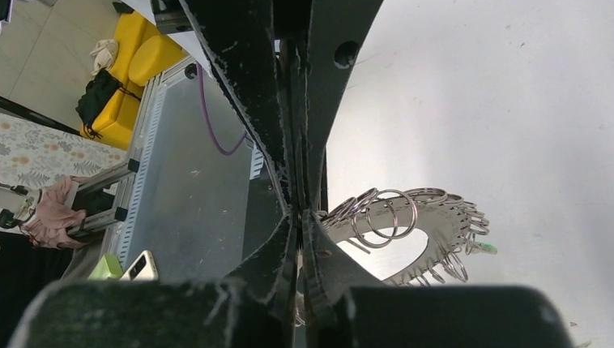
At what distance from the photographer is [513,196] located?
1.167ft

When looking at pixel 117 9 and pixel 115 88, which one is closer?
pixel 115 88

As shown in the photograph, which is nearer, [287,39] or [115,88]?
[287,39]

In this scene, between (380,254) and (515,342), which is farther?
(380,254)

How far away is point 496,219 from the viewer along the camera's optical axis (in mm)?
356

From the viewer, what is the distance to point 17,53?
7.103ft

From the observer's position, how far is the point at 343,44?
9.8cm

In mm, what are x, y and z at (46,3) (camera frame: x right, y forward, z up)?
(-557, 736, 363)

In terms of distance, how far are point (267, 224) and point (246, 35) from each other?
46.0cm

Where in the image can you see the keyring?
(413, 223)

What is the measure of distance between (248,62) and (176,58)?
8.029 ft

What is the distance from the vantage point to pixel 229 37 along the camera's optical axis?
0.087 m

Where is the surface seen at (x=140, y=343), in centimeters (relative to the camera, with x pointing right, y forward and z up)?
(-1.4, 3.0, -1.5)

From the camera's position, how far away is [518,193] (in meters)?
0.354

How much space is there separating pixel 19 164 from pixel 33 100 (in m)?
0.455

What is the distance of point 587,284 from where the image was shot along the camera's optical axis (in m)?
0.296

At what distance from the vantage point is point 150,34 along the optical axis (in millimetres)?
2511

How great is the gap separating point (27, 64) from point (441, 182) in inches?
107.82
